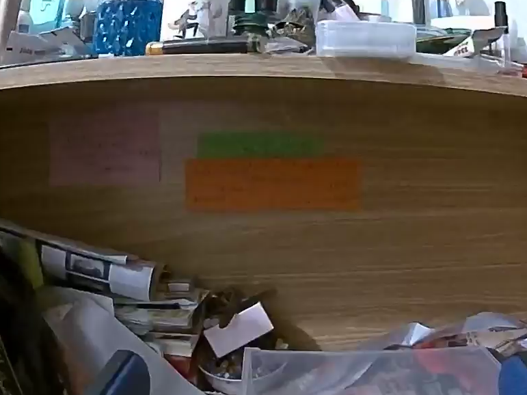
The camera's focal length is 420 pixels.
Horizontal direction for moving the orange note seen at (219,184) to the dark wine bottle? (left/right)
left
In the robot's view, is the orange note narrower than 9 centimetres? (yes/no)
yes
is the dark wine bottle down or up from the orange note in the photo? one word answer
down
